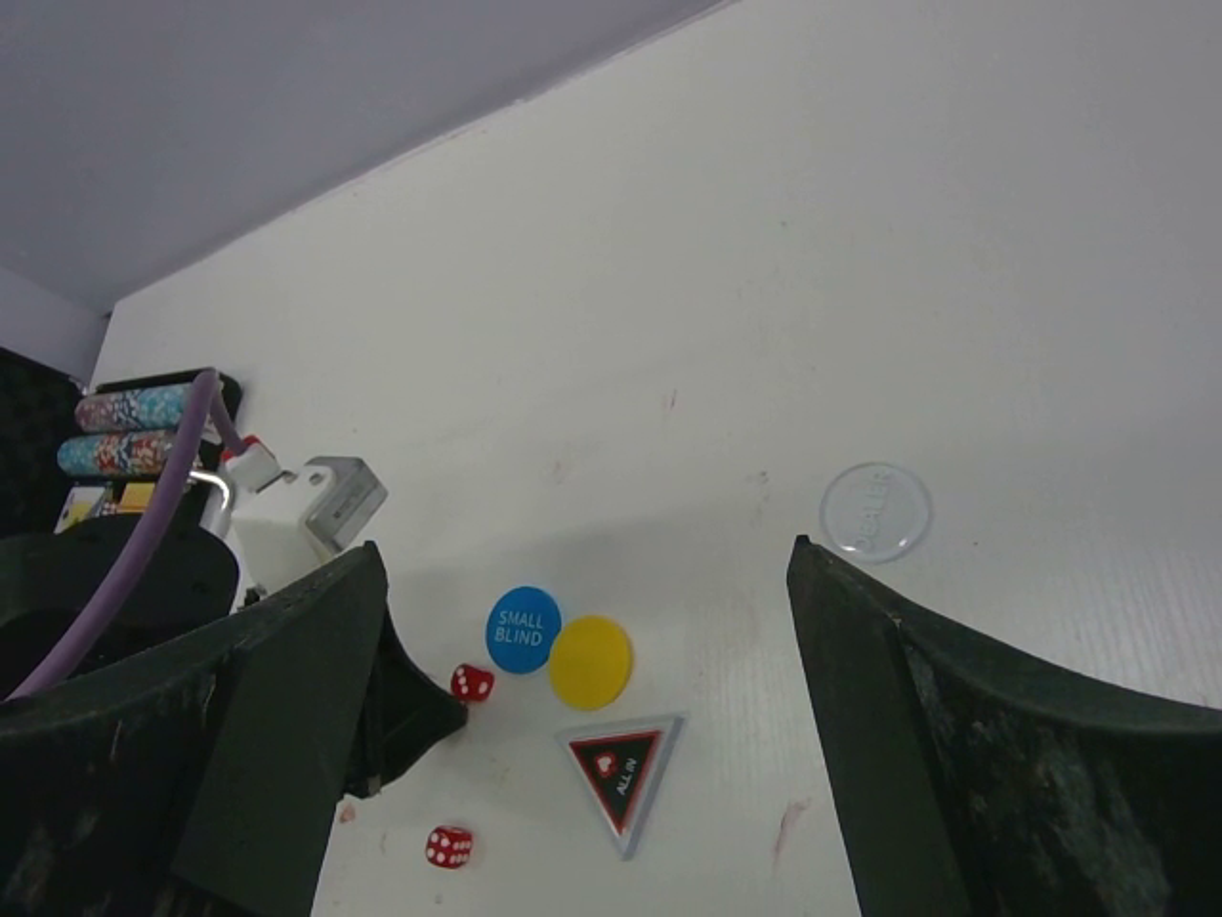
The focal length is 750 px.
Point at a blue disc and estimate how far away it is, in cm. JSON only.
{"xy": [524, 621], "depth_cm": 43.6}
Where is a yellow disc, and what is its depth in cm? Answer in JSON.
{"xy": [592, 650], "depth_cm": 40.8}
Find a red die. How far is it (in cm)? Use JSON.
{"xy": [447, 849], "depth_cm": 39.9}
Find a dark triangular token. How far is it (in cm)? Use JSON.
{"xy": [621, 759], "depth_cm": 37.3}
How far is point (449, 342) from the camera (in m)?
0.563
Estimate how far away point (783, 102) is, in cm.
49.3
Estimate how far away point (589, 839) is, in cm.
37.5
